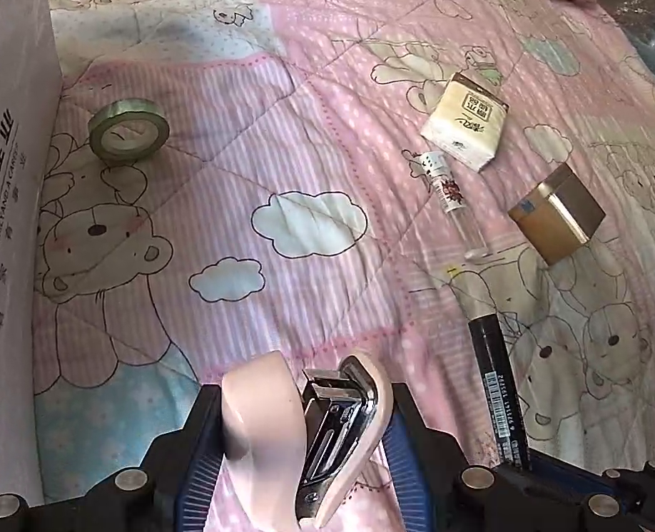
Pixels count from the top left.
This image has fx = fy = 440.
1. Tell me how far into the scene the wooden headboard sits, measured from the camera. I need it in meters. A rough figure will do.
Not in view.
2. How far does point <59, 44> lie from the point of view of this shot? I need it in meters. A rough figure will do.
0.27 m.
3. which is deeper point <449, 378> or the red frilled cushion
Not in this picture.
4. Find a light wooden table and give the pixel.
No light wooden table in view.
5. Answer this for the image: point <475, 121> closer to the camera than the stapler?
Nope.
